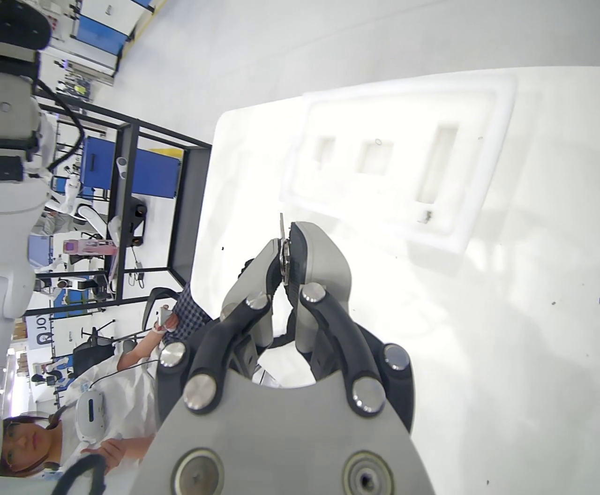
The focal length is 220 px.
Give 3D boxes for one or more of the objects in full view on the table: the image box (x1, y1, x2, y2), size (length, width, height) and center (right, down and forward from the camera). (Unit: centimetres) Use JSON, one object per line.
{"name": "white foam tray", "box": [280, 75, 516, 253], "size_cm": [30.3, 21.2, 3.8], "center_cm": [11.3, -13.9, 33.4]}

